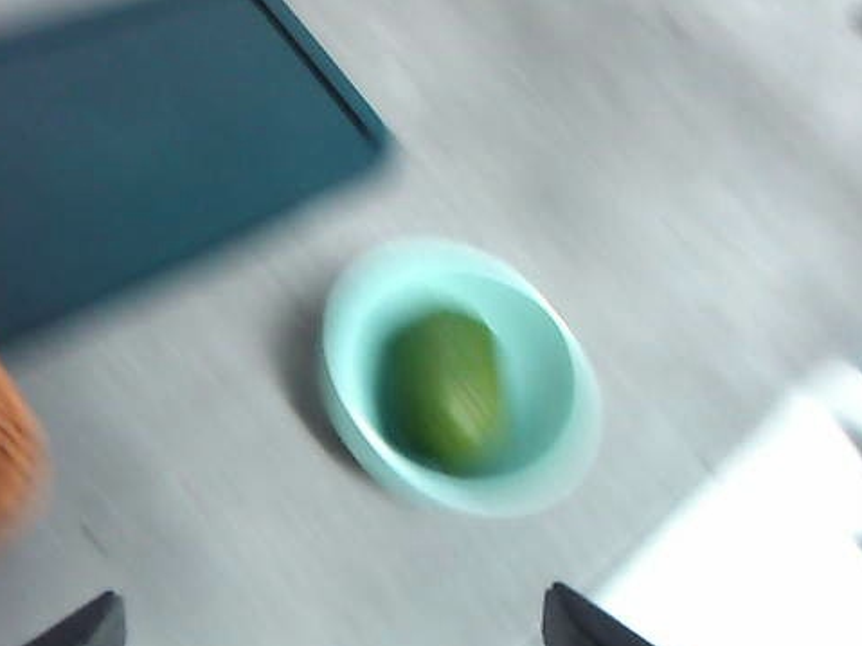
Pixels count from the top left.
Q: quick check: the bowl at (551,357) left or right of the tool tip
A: Right.
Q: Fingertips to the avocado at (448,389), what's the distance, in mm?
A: 243 millimetres.
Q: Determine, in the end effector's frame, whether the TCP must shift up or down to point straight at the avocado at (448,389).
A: Down.
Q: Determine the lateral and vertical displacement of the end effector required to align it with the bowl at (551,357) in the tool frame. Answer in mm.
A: Right 99 millimetres, down 37 millimetres.
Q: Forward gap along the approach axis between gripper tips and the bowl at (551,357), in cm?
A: 26.2 centimetres.
